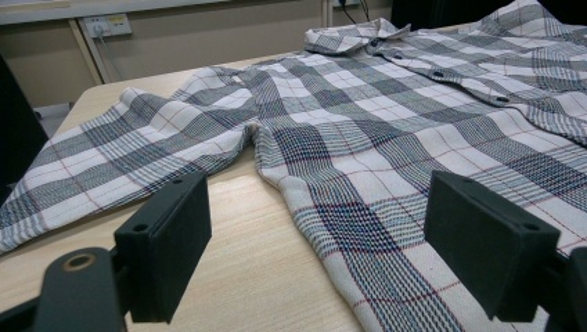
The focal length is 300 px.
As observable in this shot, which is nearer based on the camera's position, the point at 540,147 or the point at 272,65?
the point at 540,147

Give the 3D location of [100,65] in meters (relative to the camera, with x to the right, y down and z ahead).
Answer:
(-0.899, -0.472, 1.392)

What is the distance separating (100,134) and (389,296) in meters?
0.293

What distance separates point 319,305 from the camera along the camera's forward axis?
0.444 ft

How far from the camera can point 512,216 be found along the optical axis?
0.234ft

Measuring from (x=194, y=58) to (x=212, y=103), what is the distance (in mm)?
1341

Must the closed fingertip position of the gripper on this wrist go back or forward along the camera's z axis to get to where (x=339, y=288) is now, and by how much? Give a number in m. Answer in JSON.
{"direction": "forward", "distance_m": 0.024}

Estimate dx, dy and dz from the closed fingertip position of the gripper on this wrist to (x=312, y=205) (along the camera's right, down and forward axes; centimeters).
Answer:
(0.2, 1.6, 6.7)

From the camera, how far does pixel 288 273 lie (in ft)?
0.495

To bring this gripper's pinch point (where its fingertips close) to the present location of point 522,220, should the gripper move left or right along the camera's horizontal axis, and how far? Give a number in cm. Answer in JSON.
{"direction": "right", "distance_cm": 4.4}

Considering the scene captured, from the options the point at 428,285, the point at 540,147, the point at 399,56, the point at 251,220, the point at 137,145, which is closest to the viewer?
the point at 428,285

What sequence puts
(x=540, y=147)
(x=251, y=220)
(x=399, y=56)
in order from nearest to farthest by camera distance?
(x=251, y=220) < (x=540, y=147) < (x=399, y=56)

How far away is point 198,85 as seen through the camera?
371mm

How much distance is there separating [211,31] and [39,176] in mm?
1433

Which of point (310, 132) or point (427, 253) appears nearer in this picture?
point (427, 253)

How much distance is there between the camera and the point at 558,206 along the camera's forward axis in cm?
17.2

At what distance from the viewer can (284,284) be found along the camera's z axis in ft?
0.478

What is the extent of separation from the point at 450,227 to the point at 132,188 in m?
0.198

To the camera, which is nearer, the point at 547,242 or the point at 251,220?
the point at 547,242

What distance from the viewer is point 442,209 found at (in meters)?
0.094

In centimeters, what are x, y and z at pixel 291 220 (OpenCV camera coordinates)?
(-0.1, 3.3, 18.1)

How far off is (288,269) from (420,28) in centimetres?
170.0

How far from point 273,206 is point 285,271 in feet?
0.165

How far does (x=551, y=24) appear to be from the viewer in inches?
16.51

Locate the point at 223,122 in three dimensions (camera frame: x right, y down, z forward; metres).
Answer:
(-0.066, -0.042, 0.286)

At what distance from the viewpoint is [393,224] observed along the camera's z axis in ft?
0.557

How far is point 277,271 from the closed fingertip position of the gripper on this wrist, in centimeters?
6.2
